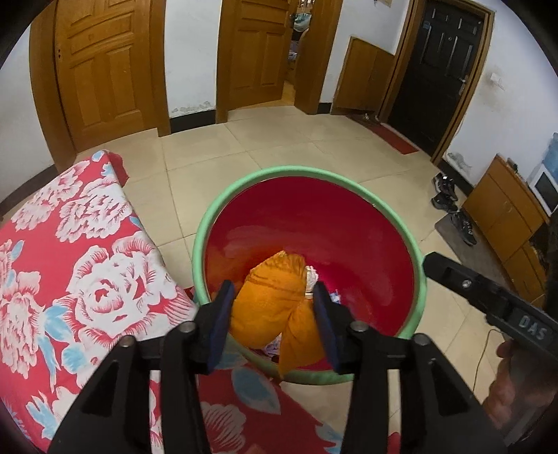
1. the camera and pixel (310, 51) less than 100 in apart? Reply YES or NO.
YES.
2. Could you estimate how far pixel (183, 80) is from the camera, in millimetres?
The distance from the camera to pixel (183, 80) is 1066 mm.
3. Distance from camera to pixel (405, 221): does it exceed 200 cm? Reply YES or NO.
NO.
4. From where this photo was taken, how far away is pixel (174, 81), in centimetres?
The range from the camera to pixel (174, 81) is 103.9 cm.
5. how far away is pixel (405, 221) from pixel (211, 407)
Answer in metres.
A straight line from pixel (211, 407) to pixel (405, 221) would be 1.238 m long.
